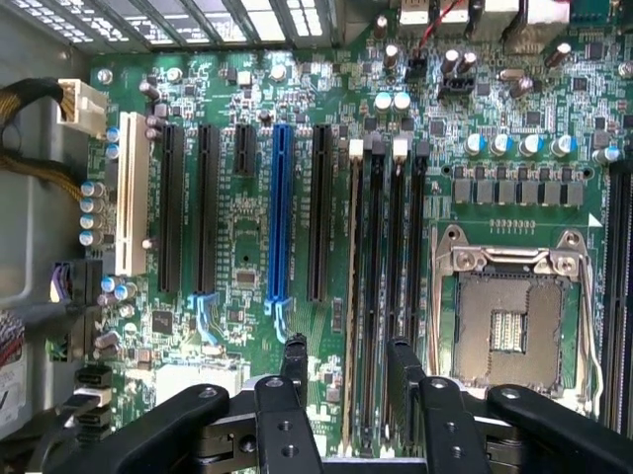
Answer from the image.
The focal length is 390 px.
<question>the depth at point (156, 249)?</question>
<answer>Depth: 21.6 centimeters.</answer>
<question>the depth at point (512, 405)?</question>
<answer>Depth: 9.7 centimeters.</answer>
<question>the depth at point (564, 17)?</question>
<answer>Depth: 16.1 centimeters.</answer>
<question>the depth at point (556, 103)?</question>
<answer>Depth: 18.8 centimeters.</answer>
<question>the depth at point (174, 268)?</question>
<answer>Depth: 20.9 centimeters.</answer>
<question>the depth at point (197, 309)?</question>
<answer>Depth: 19.8 centimeters.</answer>
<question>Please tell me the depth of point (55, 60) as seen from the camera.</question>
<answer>About 20.6 centimeters from the camera.</answer>
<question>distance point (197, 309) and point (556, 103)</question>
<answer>That's roughly 20.6 centimeters.</answer>
